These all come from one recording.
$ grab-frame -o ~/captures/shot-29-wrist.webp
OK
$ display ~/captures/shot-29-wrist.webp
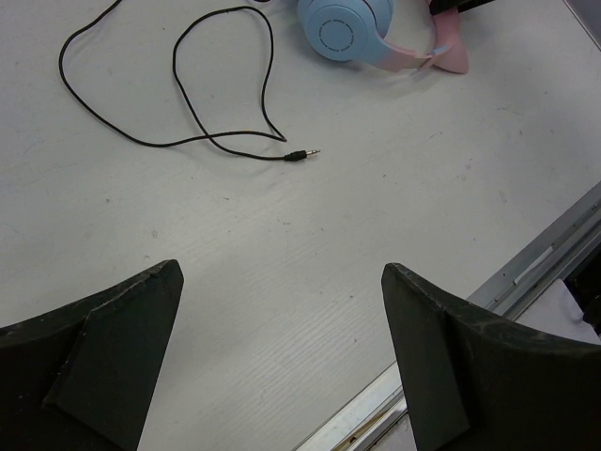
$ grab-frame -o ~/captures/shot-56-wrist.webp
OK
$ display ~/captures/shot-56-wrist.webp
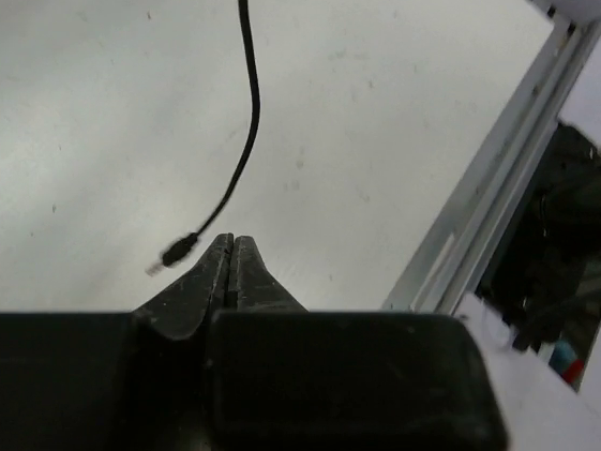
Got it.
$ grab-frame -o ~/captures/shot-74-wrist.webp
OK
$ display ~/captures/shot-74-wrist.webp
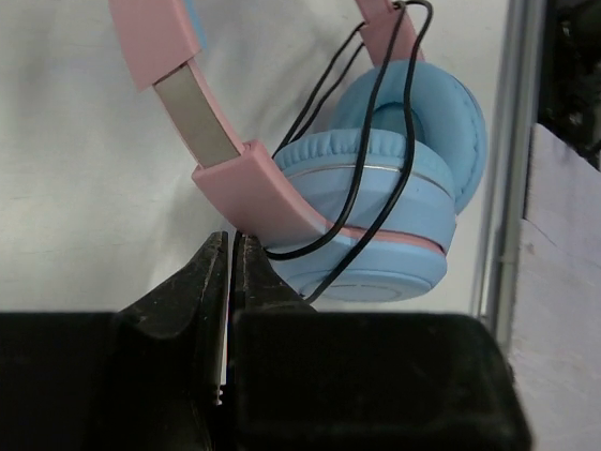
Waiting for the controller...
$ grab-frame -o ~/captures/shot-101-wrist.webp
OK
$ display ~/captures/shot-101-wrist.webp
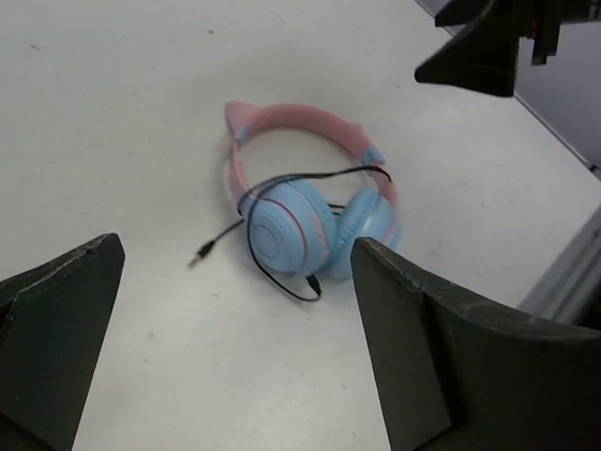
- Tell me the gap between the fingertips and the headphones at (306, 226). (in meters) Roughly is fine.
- 0.21 metres
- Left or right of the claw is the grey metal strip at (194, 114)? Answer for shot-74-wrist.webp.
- left
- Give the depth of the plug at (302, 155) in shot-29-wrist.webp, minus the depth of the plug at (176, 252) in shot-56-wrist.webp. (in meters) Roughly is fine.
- 0.09 metres
